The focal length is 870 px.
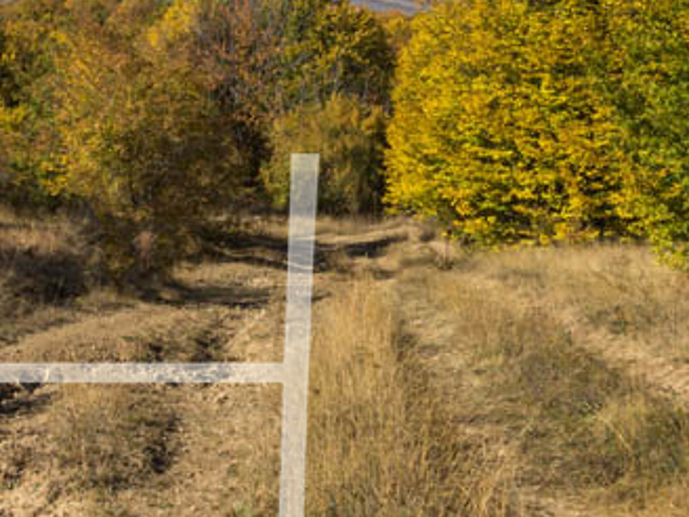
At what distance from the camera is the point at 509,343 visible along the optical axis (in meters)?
11.2

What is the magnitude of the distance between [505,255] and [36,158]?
11.0 metres

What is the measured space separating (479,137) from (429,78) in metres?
3.76

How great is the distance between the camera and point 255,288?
1968cm

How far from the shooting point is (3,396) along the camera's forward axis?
30.9 ft

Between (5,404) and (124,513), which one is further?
(5,404)

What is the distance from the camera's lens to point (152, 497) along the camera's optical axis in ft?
23.8

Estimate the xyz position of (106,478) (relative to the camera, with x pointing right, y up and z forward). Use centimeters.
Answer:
(-195, -173, 741)

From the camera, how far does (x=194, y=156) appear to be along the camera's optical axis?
17.6m

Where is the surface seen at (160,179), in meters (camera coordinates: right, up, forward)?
(-3.71, 1.64, 17.38)

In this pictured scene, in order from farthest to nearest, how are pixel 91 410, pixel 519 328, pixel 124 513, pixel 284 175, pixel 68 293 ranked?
1. pixel 284 175
2. pixel 68 293
3. pixel 519 328
4. pixel 91 410
5. pixel 124 513

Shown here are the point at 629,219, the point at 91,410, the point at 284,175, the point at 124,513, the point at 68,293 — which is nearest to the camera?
the point at 124,513

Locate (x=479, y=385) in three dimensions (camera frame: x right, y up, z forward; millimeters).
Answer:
(1483, -1336, 9976)

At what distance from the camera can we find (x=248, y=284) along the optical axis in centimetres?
2036

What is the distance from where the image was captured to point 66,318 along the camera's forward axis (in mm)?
13719

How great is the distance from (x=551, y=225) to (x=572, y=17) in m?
5.18

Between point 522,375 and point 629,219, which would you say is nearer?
point 522,375

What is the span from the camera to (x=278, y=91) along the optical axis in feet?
130

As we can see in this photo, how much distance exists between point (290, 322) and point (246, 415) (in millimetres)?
1379

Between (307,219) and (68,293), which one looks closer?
(307,219)

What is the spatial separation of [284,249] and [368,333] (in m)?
18.0

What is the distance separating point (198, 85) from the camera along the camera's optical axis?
743 inches

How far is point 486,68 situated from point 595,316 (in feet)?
34.2
